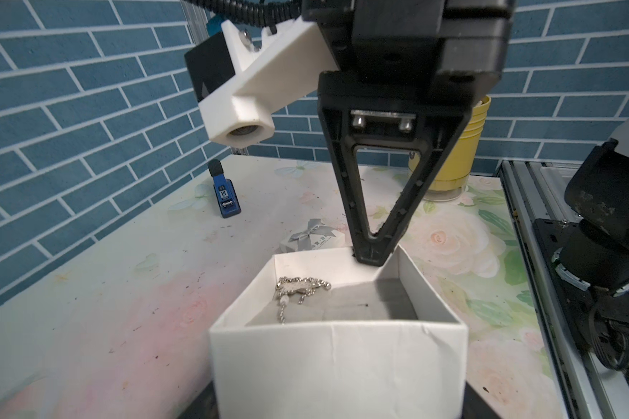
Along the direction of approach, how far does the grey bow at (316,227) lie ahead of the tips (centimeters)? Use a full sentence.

Along the gripper's pointing direction, the grey bow at (316,227) lies ahead of the fingertips by 27.4 cm.

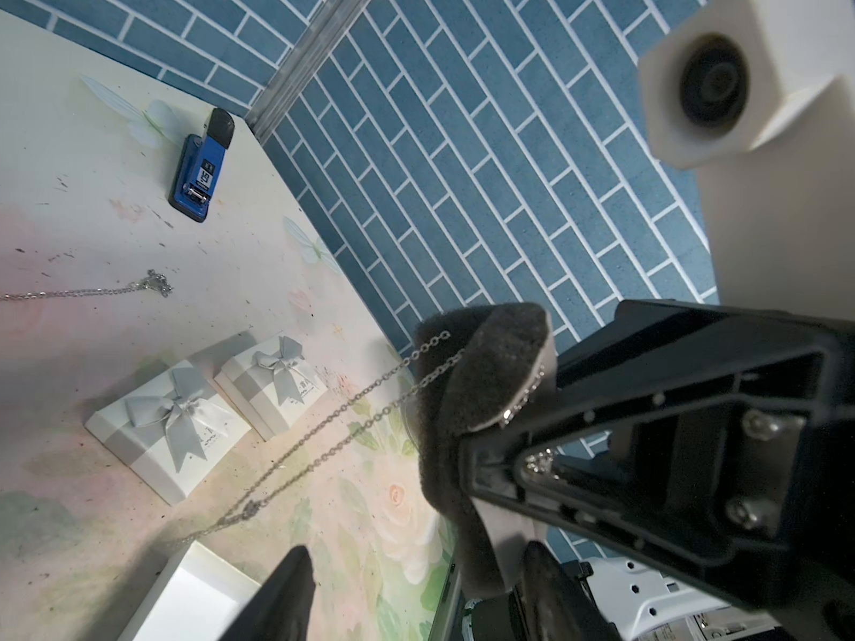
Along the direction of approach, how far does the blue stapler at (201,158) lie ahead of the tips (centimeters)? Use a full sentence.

Along the gripper's pointing direction, the blue stapler at (201,158) lies ahead of the fingertips by 36.5 cm.

